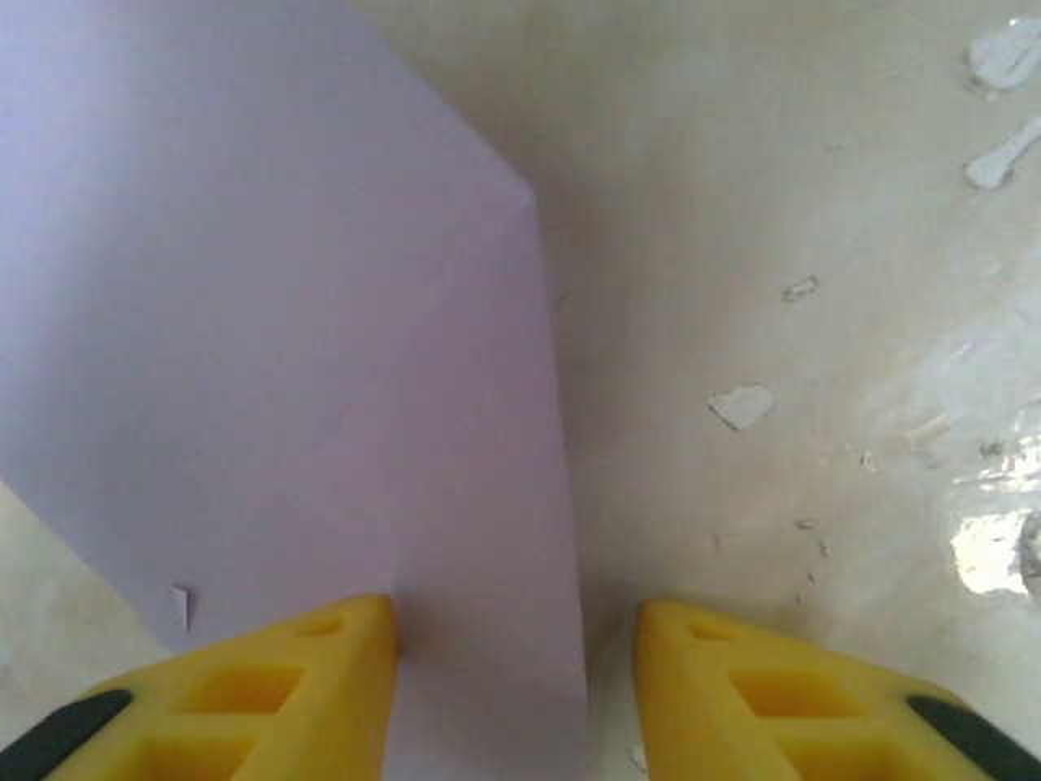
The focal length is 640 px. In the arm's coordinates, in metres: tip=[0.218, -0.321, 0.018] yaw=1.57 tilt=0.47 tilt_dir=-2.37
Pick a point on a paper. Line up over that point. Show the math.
Paper: at (280, 383)
Where the gripper would land: (523, 618)
Offset right in the picture ≈ -0.042 m
Offset up in the picture ≈ 0.034 m
Picture right, in the arm's axes = (cos(yaw), sin(yaw)) = (cos(1.57), sin(1.57)) = (0.001, 1.000)
Picture up, in the arm's axes = (-sin(yaw), cos(yaw)) = (-1.000, 0.001)
Move = offset right · picture right + offset up · picture up = -0.042 · (0.001, 1.000) + 0.034 · (-1.000, 0.001) = (-0.034, -0.042) m
New position = tip + move = (0.218, -0.321) + (-0.034, -0.042) = (0.184, -0.363) m
Length of the move = √((-0.034)² + (-0.042)²) = 0.054 m
Lined up before the move (within 0.02 m)? 0.054 ≥ 0.02, so no
